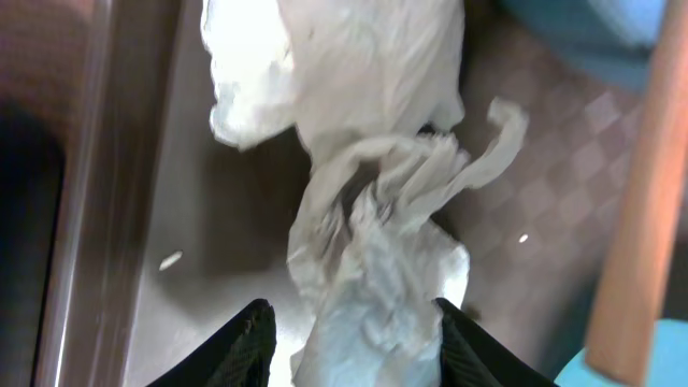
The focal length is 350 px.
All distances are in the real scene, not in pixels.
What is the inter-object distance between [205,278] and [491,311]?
0.333 ft

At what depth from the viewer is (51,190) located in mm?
97

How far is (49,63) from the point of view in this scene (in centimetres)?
9.4

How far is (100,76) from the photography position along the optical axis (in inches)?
3.37

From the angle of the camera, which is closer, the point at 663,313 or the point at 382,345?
the point at 382,345

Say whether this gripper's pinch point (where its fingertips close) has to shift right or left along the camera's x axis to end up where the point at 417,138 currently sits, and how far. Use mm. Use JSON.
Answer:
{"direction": "right", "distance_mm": 17}

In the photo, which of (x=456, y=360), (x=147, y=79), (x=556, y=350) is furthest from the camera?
(x=556, y=350)

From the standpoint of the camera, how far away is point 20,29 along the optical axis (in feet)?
0.300

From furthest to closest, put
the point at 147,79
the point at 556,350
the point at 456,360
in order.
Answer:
the point at 556,350 > the point at 147,79 > the point at 456,360

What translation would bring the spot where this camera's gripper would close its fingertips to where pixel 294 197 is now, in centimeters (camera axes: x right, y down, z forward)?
(-1.6, -3.3, 1.5)

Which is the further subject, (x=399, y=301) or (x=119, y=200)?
(x=119, y=200)

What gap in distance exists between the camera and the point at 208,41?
0.315 feet

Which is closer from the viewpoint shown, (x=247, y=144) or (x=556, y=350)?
(x=247, y=144)

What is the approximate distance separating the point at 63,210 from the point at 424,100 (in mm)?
104

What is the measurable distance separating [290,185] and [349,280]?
0.153 ft

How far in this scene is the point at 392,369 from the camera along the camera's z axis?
7.2cm

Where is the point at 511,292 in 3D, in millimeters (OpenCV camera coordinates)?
(62, 37, 130)

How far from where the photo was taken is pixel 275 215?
110 mm

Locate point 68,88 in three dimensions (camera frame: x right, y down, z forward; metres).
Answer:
(-0.077, -0.029, 0.095)

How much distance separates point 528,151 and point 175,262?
0.124 metres

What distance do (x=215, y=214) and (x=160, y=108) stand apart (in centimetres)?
3.4

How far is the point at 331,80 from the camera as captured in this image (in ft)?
0.254

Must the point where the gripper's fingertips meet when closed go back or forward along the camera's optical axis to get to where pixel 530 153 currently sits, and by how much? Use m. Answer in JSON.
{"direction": "forward", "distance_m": 0.029}

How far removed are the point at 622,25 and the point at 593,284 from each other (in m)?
0.105

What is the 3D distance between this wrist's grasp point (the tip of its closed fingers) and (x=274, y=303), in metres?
0.029

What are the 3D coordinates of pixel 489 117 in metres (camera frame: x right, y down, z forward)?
(0.049, -0.026, 0.120)

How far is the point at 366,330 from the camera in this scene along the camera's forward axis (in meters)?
0.072
